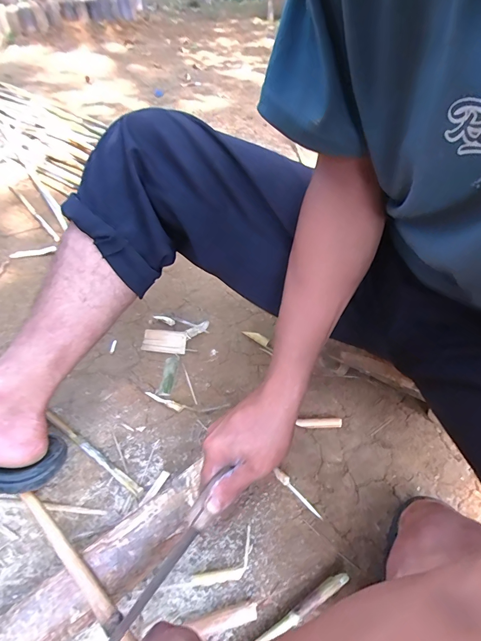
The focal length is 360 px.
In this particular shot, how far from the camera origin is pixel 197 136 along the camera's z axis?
446 mm

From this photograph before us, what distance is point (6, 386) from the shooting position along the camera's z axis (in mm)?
433

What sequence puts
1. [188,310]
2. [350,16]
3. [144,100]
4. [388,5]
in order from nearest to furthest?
[388,5]
[350,16]
[188,310]
[144,100]

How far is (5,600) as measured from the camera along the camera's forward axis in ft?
1.351

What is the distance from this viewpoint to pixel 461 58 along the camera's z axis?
169 mm

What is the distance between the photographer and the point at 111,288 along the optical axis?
1.562 feet

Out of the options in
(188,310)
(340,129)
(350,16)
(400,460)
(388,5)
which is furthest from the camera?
(188,310)

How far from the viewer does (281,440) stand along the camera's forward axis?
12.85 inches

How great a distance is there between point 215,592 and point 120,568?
0.381 ft

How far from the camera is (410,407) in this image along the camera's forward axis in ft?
1.893

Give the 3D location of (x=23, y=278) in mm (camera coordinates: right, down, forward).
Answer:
(-501, -96, 825)

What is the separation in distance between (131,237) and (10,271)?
57.4 centimetres

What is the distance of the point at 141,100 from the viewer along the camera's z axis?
1830 millimetres

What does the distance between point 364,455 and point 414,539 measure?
158mm

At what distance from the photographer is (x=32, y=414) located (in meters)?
0.443

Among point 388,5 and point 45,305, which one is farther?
point 45,305

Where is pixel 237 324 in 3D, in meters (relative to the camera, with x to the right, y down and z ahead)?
(-0.007, 0.009, 0.711)

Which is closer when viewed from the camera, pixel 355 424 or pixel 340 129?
pixel 340 129

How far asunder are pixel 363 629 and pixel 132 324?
0.640m

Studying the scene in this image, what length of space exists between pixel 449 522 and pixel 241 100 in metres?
1.958

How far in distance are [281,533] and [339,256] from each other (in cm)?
35.8

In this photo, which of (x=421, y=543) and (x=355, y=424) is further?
(x=355, y=424)

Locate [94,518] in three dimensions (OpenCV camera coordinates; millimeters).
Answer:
(-192, 261, 470)
